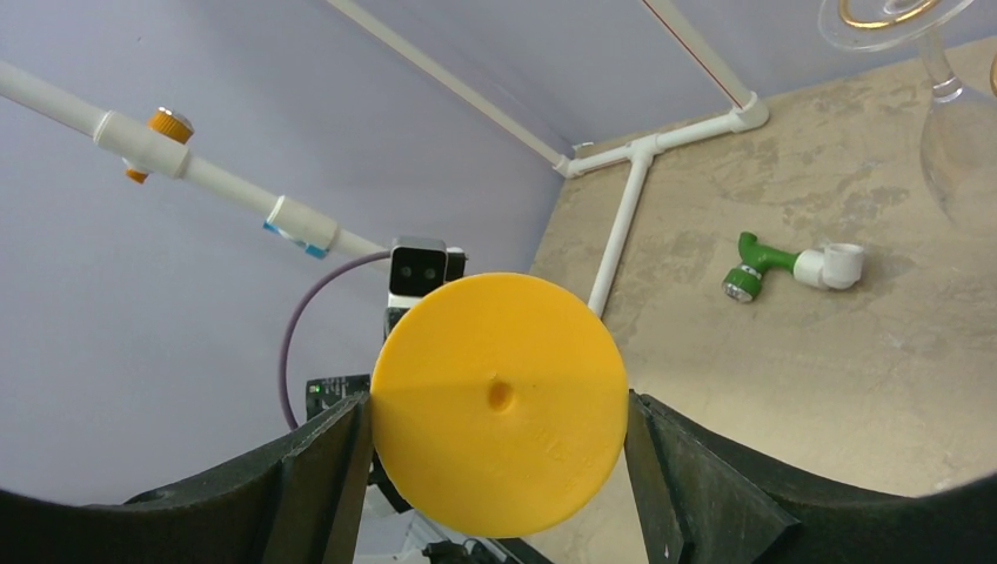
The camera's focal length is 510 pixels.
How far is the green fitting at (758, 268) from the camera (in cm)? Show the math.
Actual size: about 7.1 cm
Edges: (743, 302), (769, 246)
Size in the image = sqrt((769 - 743)^2 + (302 - 246)^2) = 62 px
Distance = focal length * actual size / size in the image = 510 * 7.1 / 62 = 58.4 cm
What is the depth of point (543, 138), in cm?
100.3
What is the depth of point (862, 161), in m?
0.574
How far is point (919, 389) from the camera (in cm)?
44.6
